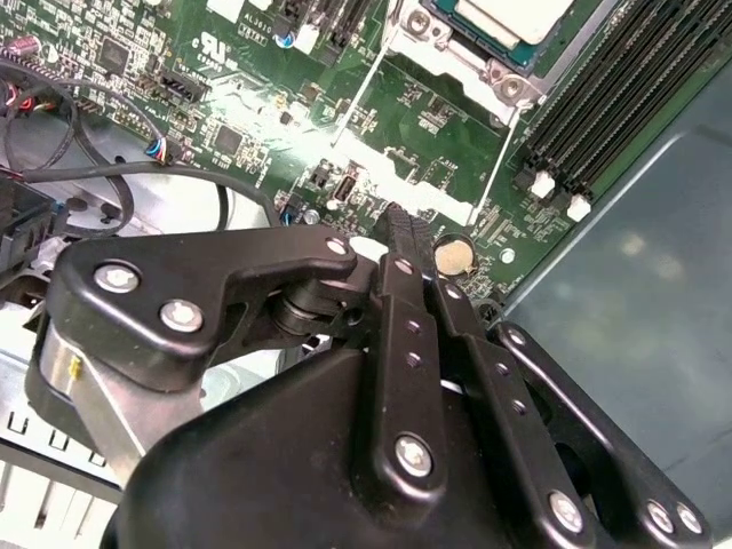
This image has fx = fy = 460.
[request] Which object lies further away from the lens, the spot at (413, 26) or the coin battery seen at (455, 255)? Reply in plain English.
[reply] The coin battery seen at (455, 255) is further away.
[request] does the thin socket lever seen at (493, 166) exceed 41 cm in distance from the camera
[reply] no
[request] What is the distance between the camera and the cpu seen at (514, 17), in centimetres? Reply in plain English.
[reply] The depth is 17 cm.
